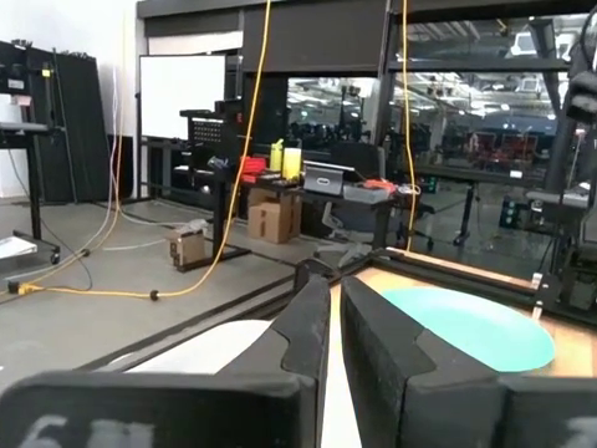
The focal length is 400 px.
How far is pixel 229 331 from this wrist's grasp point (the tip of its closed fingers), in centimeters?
42.3

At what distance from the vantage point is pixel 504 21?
3.61 meters

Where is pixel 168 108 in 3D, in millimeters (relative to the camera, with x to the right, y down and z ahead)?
(-1531, -1352, 4711)

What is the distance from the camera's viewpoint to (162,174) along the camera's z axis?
17.781 feet

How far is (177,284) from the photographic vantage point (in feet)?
10.07

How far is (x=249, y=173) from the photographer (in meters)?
2.83

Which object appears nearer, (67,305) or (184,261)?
(67,305)

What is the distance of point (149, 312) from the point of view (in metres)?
2.58

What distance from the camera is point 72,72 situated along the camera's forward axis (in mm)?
4484

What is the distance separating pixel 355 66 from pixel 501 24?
53.80 inches

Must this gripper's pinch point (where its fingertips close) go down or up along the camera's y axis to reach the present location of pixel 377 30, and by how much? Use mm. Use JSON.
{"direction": "up", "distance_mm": 1730}

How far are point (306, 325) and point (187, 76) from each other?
194.50 inches

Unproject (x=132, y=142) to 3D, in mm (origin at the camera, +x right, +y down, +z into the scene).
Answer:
(-2118, -1037, 5093)

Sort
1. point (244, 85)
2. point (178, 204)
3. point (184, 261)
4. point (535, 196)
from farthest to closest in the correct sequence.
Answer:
point (178, 204), point (244, 85), point (184, 261), point (535, 196)

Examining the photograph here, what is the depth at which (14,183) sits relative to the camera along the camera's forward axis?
4348 millimetres

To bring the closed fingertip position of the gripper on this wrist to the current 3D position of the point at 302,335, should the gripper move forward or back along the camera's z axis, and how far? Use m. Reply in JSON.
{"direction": "back", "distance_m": 0.037}

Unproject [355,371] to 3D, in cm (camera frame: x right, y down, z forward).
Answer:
(1.2, 3.2, 8.6)

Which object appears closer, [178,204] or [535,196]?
[535,196]

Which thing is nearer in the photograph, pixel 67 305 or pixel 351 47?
pixel 67 305

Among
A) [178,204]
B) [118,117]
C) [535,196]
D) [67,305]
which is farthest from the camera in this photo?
[178,204]

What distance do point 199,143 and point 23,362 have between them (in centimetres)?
172.0

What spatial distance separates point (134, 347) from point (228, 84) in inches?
123.43

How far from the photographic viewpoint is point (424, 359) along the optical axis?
64mm

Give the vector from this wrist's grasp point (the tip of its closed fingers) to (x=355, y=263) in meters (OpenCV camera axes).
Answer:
(0.109, 0.063, 0.738)

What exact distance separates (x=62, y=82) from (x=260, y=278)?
10.655 feet

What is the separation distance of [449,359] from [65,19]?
5563 millimetres

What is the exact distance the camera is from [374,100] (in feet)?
12.85
